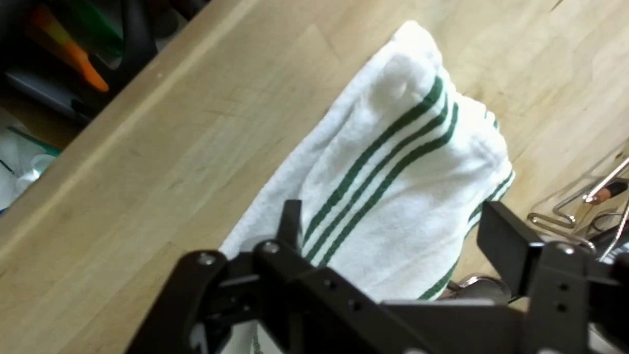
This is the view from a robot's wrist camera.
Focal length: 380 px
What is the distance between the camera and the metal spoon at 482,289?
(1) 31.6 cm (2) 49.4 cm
1
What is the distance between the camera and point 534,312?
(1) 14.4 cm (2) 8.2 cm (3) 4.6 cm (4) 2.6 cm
2
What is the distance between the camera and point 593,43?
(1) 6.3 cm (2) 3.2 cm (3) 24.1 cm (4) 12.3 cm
3
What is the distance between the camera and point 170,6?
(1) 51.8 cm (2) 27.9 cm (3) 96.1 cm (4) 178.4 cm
2
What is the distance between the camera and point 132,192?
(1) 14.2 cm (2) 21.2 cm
1
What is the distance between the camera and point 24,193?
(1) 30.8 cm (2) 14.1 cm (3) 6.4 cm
2
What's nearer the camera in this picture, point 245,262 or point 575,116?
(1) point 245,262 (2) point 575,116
1
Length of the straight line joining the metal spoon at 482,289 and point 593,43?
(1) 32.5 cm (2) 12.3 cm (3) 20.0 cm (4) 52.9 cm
3
